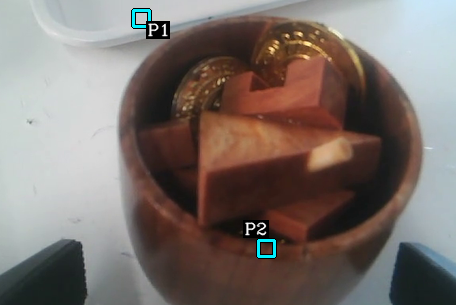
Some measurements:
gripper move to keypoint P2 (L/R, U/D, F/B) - right 4 millimeters, up 33 millimeters, back 42 millimeters
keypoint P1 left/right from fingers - left 52 millimeters
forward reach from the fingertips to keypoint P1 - 123 millimeters
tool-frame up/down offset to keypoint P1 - up 68 millimeters
